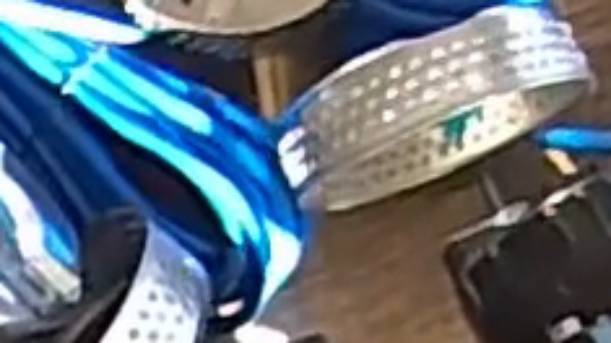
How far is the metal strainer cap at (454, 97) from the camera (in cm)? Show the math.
Edges: (279, 165), (579, 44)
Real span ≈ 10.9 cm
Span in the image = √((579 - 279)² + (165 - 44)²) = 323 px
Focal length ≈ 1700 px
Depth = focal length · real span / span in the image = 1700 · 10.9 / 323 = 57.4 cm
